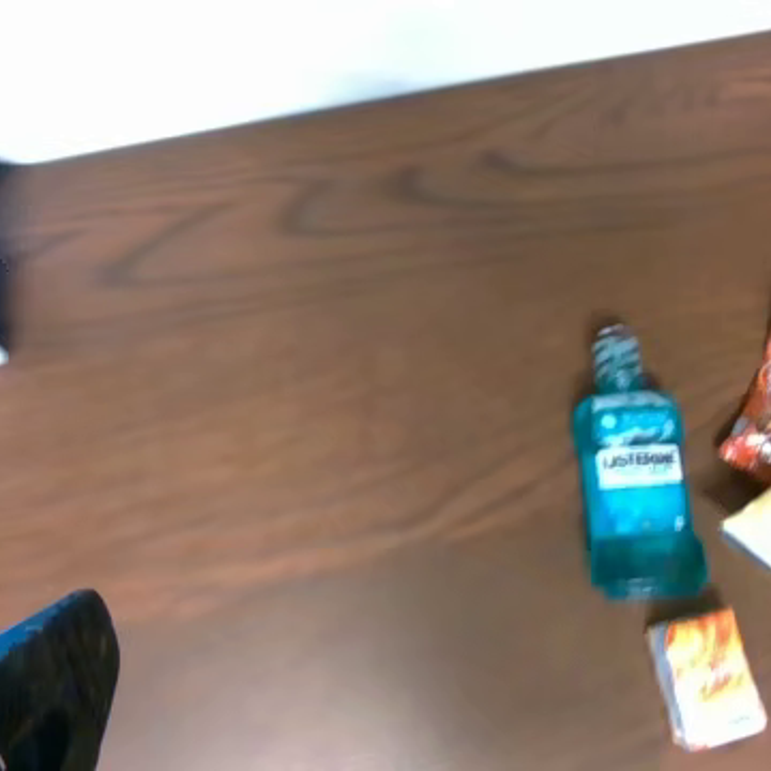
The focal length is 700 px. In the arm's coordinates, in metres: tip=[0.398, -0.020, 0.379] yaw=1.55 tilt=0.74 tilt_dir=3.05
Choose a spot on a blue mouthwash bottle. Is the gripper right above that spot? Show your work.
Blue mouthwash bottle: at (647, 557)
Going straight down, the gripper lands at: (410, 610)
Gap right in the image ≈ 0.154 m
Gap up in the image ≈ 0.033 m
Image right, in the arm's axes = (cos(yaw), sin(yaw)) = (cos(1.55), sin(1.55)) = (0.021, 1.000)
Image up, in the arm's axes = (-sin(yaw), cos(yaw)) = (-1.000, 0.021)
Move = gap right × image right + gap up × image up = 0.154 × (0.021, 1.000) + 0.033 × (-1.000, 0.021) = (-0.030, 0.155) m
New position = tip + move = (0.398, -0.020) + (-0.030, 0.155) = (0.368, 0.135) m
Distance to move = √((-0.030)² + 0.155²) = 0.158 m
Lined up (within 0.02 m)? 0.158 ≥ 0.02, so no
